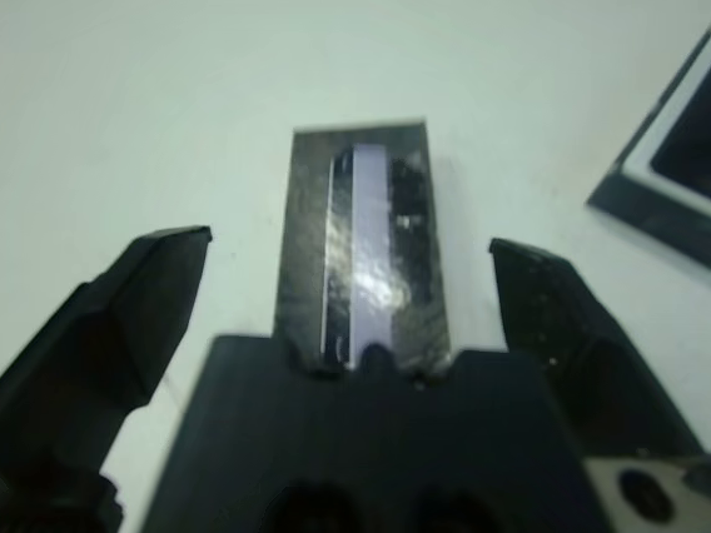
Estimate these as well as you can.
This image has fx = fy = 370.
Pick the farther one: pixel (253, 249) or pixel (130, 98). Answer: pixel (130, 98)
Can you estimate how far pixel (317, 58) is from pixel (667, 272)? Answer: 8.3 inches
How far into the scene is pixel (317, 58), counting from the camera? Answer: 8.9 inches
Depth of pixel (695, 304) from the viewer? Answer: 5.5 inches
